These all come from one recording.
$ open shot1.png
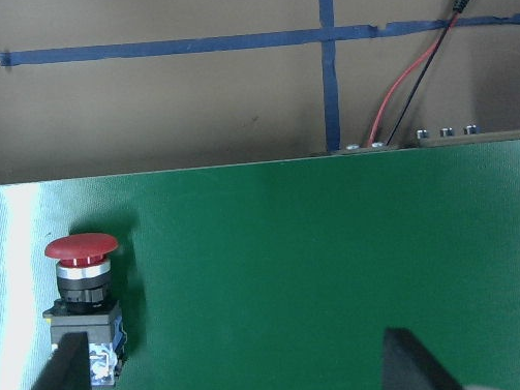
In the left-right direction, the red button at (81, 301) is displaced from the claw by 7.7 cm left.
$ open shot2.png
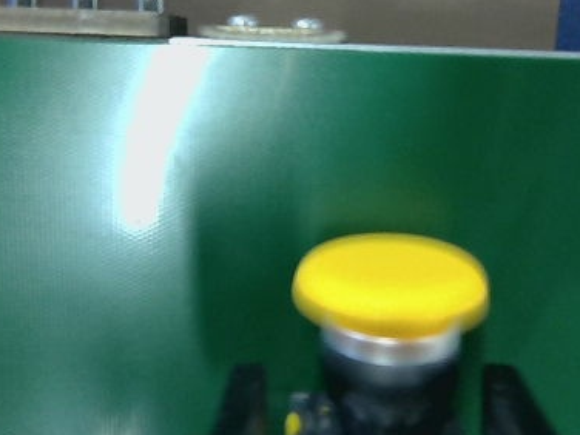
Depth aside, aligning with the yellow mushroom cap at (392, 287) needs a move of 0.1 cm right and 3.0 cm up.
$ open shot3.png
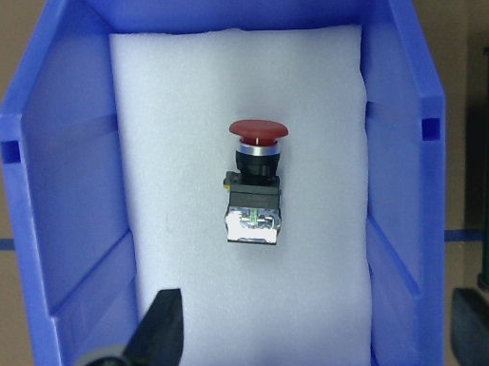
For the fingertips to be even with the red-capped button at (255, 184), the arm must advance 12.6 cm.
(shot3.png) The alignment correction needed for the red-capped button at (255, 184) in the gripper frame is 3.4 cm left and 1.4 cm up.
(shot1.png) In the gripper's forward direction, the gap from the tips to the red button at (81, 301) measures 10.4 cm.
